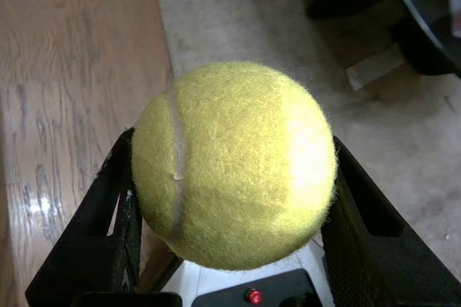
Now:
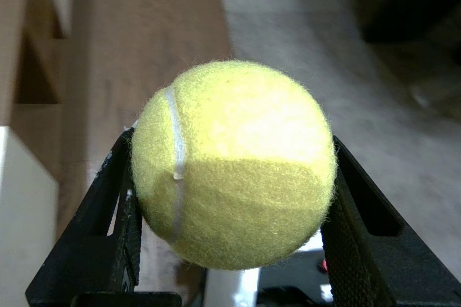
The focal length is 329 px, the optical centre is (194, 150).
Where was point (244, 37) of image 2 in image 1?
[179, 18]
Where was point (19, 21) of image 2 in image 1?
out of view
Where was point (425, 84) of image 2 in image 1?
[361, 65]
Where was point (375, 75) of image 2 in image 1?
[315, 57]
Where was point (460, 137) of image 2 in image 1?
[386, 119]
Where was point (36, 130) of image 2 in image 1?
out of view
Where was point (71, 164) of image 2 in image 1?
out of view
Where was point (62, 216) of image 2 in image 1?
out of view
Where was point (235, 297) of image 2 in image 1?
out of view
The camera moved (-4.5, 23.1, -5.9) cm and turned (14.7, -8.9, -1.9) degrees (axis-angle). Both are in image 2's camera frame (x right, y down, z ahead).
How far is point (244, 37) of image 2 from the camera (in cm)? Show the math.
In image 1: (179, 18)
Lens distortion: small
Without the rotation = (179, 18) rotated by (-14.7, 8.9, 1.9) degrees = (233, 109)
Disparity in y = 109 - 37 = 72 px
Pixels from centre = 109 - 150 = -41 px
Depth = (focal length × move down - pixels from centre × move ahead) / disparity = (329 × 23.1 - (-41) × (-5.9)) / 72 = (7599.9 - 241.9) / 72 = 7358 / 72 = 102.2 cm
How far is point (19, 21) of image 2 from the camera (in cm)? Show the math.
In image 1: out of view, so can't triangulate
Estimated depth ≈ 46.2 cm
